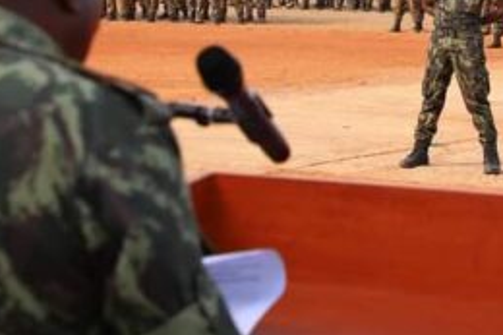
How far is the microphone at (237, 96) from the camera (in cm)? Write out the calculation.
Edges: (201, 49), (289, 158)
Actual size across the line of sight ~ 22.9 cm
Apparent size = sqrt((289 - 201)**2 + (158 - 49)**2) = 140 px
Focal length ~ 1570 px
Depth = focal length * actual size / apparent size = 1570 * 22.9 / 140 = 256.8 cm
